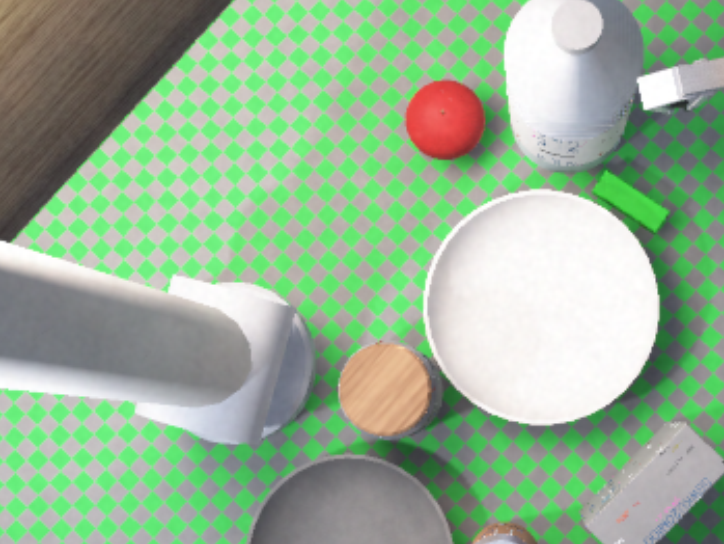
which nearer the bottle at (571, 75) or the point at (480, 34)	bottle at (571, 75)
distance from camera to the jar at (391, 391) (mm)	1187
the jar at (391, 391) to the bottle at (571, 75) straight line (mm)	281
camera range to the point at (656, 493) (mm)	1092
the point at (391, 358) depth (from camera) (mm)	1189
